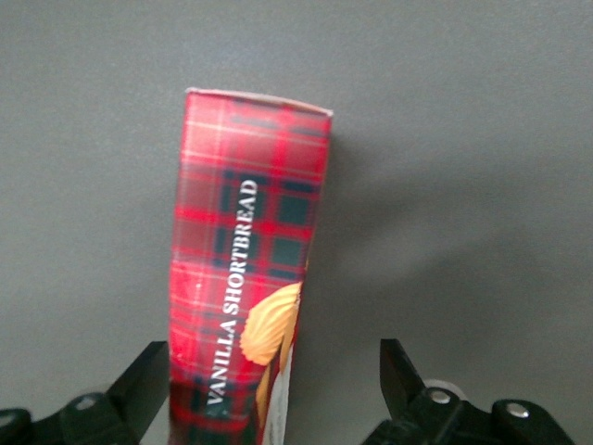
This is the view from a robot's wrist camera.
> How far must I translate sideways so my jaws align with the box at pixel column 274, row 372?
4 mm right.
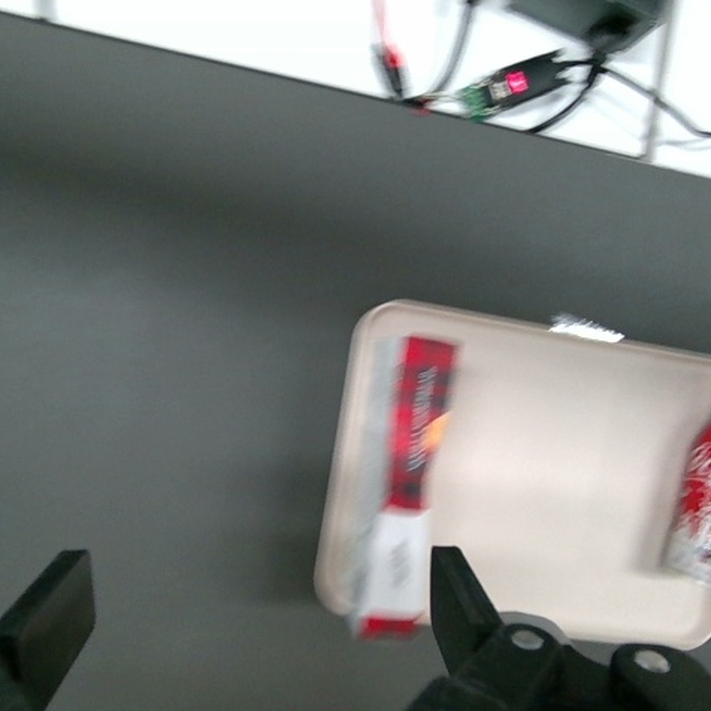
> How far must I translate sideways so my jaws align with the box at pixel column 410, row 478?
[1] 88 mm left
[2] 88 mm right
[2]
